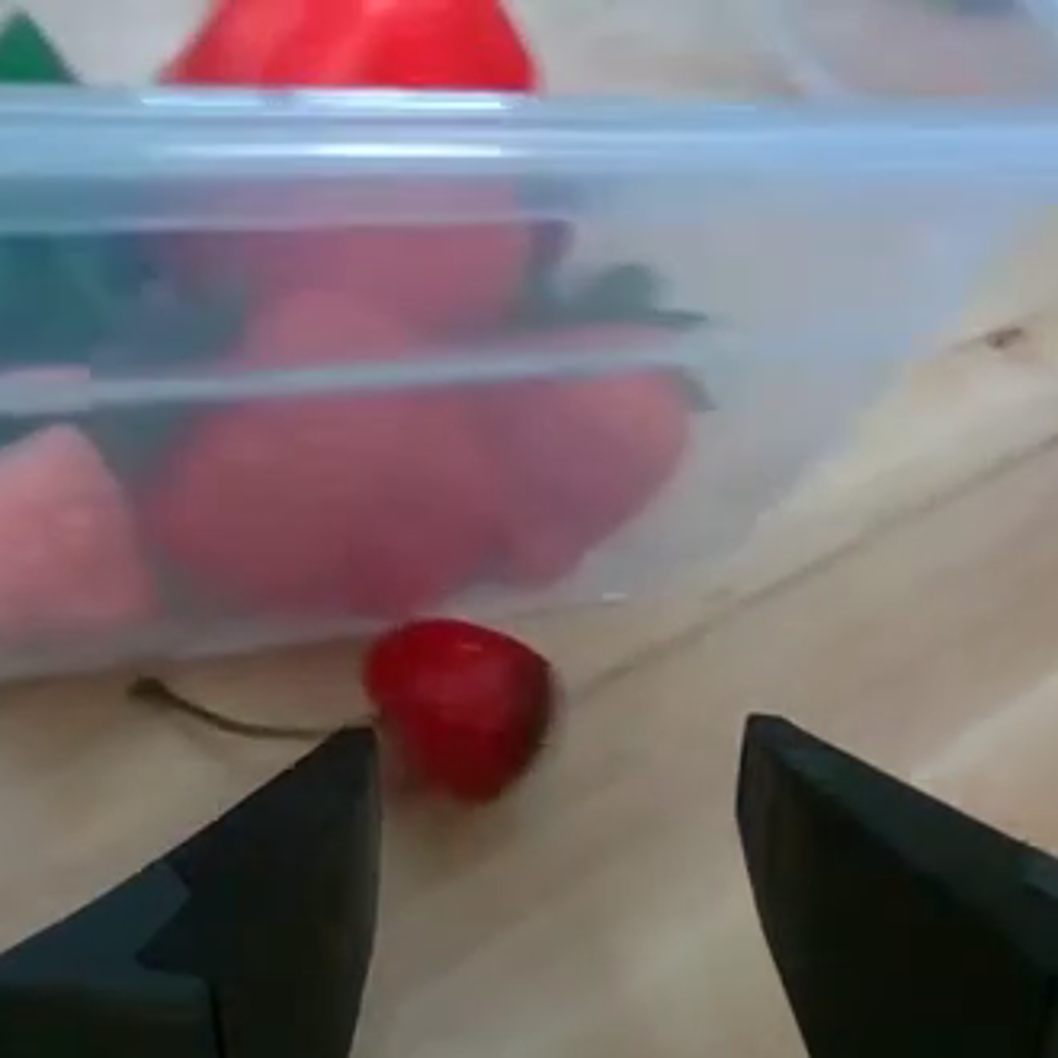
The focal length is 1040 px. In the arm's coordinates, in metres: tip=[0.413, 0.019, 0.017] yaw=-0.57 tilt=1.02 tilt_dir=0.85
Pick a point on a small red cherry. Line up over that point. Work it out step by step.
Small red cherry: at (463, 706)
Where the gripper would land: (496, 857)
Error right in the picture ≈ -0.009 m
Error up in the picture ≈ 0.010 m
Picture right, in the arm's axes = (cos(yaw), sin(yaw)) = (cos(-0.57), sin(-0.57)) = (0.842, -0.540)
Picture up, in the arm's axes = (-sin(yaw), cos(yaw)) = (0.540, 0.842)
Move = error right · picture right + error up · picture up = -0.009 · (0.842, -0.540) + 0.010 · (0.540, 0.842) = (-0.002, 0.013) m
Target = tip + move = (0.413, 0.019) + (-0.002, 0.013) = (0.411, 0.032) m
Distance to move = √((-0.002)² + 0.013²) = 0.013 m
Lined up to begin with (within 0.02 m)? 0.013 < 0.02, so yes
